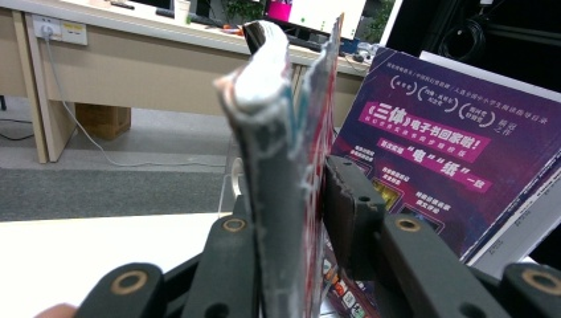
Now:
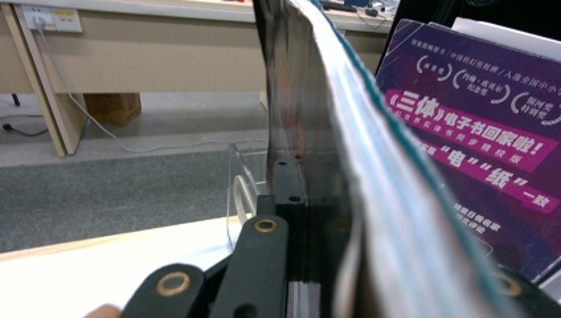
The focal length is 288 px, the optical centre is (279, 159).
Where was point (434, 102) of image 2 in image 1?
[403, 112]
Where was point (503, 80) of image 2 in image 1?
[453, 94]
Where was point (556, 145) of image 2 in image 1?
[489, 141]
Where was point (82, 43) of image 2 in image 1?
[85, 55]
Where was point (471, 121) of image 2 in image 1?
[430, 125]
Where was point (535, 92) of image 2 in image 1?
[474, 103]
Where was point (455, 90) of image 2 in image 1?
[419, 102]
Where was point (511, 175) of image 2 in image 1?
[458, 166]
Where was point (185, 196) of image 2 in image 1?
[166, 213]
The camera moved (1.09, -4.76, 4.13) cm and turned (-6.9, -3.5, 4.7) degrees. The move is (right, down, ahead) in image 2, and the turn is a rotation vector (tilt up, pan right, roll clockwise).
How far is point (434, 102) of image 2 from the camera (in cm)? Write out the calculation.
Same point in image 1: (403, 112)
Lens distortion: small
With the camera's turn undone = (403, 112) rotated by (6.9, 3.5, -4.7) degrees = (423, 62)
Shift in y = 62 - 102 = -40 px
Pixels from centre = 62 - 159 = -97 px
Depth = (focal length * move down - pixels from centre * move ahead) / shift = (288 * (-4.76) - (-97) * 4.13) / (-40) = (-1370.88 - (-400.61)) / (-40) = -970.27 / (-40) = 24.3 cm
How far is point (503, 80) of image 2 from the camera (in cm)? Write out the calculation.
Same point in image 1: (453, 94)
Lens distortion: small
With the camera's turn undone = (453, 94) rotated by (6.9, 3.5, -4.7) degrees = (478, 37)
Shift in y = 37 - 80 = -43 px
Pixels from centre = 37 - 159 = -122 px
Depth = (focal length * move down - pixels from centre * move ahead) / shift = (288 * (-4.76) - (-122) * 4.13) / (-43) = (-1370.88 - (-503.86)) / (-43) = -867.02 / (-43) = 20.2 cm
